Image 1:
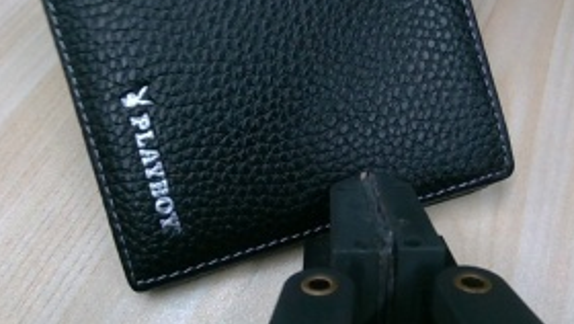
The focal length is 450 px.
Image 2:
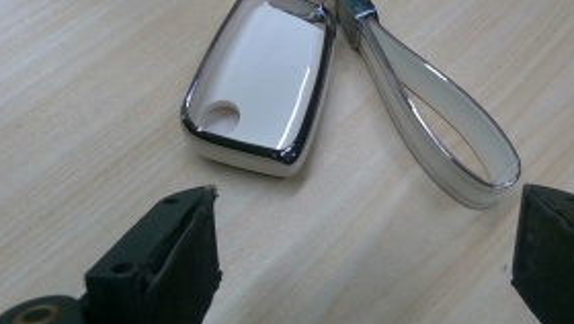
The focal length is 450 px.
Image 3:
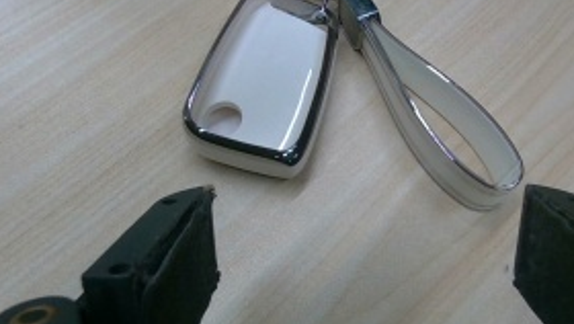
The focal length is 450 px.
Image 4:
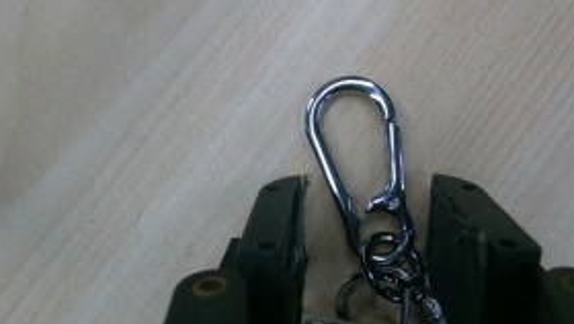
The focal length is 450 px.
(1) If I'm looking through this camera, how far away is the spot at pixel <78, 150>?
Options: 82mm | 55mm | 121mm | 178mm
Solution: 121mm
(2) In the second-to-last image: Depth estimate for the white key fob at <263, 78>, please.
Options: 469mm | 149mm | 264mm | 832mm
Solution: 149mm
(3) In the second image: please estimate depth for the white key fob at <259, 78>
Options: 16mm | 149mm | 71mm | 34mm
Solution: 149mm
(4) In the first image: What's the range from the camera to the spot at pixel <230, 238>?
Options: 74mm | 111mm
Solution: 111mm
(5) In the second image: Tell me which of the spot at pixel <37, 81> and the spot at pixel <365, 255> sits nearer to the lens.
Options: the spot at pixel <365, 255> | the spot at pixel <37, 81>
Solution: the spot at pixel <365, 255>
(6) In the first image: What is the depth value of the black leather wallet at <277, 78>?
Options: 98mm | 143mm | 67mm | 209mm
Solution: 98mm
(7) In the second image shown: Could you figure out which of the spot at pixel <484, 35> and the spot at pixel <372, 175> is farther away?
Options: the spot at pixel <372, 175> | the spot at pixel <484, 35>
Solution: the spot at pixel <484, 35>
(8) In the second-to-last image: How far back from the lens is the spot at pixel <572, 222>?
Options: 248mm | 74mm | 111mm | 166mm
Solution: 74mm
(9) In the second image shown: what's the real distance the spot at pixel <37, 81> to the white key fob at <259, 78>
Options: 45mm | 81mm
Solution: 81mm
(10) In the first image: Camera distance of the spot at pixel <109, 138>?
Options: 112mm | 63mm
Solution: 112mm
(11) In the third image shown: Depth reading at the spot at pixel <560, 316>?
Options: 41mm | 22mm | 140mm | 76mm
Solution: 76mm
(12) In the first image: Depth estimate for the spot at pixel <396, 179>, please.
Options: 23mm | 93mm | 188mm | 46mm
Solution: 93mm
